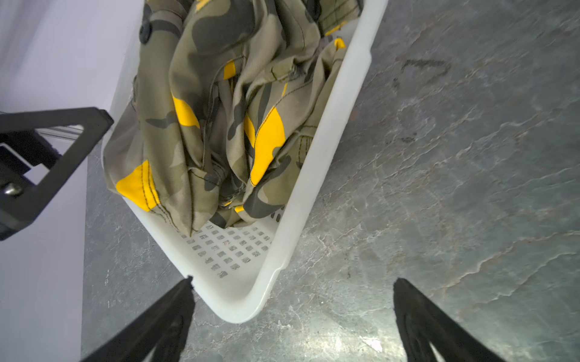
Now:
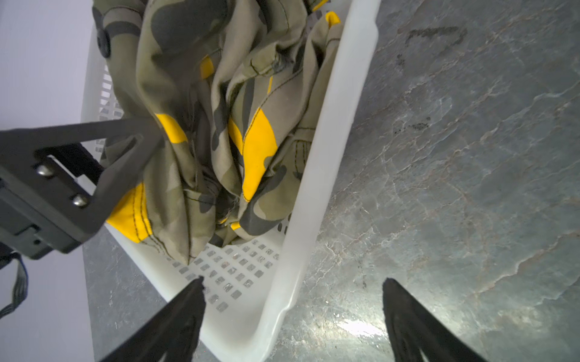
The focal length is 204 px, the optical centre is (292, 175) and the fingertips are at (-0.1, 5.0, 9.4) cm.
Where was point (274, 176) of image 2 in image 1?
[279, 166]
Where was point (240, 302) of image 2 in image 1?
[238, 272]
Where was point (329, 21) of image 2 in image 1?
[337, 45]
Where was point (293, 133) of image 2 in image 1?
[299, 130]
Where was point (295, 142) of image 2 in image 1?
[300, 137]
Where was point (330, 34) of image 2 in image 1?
[336, 55]
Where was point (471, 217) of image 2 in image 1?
[444, 220]
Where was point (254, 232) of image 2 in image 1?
[255, 215]
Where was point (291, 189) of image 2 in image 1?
[293, 178]
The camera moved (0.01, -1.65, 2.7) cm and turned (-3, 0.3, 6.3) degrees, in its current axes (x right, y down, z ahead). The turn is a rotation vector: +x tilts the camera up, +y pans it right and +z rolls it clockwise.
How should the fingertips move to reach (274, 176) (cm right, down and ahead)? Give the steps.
In image 1: (279, 166)
Lens distortion: small
Corrected for the turn = (279, 166) rotated by (3, -0.3, -6.3) degrees = (276, 157)
Disparity in y = 157 - 176 = -19 px
Pixels from centre = 157 - 175 = -18 px
Depth = (focal length * move down - pixels from centre * move ahead) / disparity = (204 * (-1.65) - (-18) * 2.7) / (-19) = (-336.6 - (-48.6)) / (-19) = -288 / (-19) = 15.2 cm
Right of the camera = (x - centre x) * depth / focal length = (274 - 292) * 15.2 / 204 = -1.3 cm
Down from the camera = (y - centre y) * depth / focal length = (176 - 175) * 15.2 / 204 = 0.1 cm
From the fingertips = (right, down, depth) - fingertips = (-1.3, 0.1, 15.2) - (-0.1, 5.0, 9.4) = (-1.2, -4.9, 5.8) cm
Would the fingertips close on that exact spot? no
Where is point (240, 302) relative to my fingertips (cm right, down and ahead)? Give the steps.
In image 1: (238, 272)
Lens distortion: small
Corrected for the turn = (238, 272) rotated by (3, -0.3, -6.3) degrees = (248, 265)
Disparity in y = 265 - 302 = -37 px
Pixels from centre = 265 - 175 = 90 px
Depth = (focal length * move down - pixels from centre * move ahead) / disparity = (204 * (-1.65) - 90 * 2.7) / (-37) = (-336.6 - 243) / (-37) = -579.6 / (-37) = 15.7 cm
Right of the camera ≈ -4.0 cm
Down from the camera ≈ 9.2 cm
From the fingertips = (right, down, depth) - fingertips = (-4.0, 9.2, 15.7) - (-0.1, 5.0, 9.4) = (-3.9, 4.2, 6.3) cm
Would the fingertips close on that exact spot? no
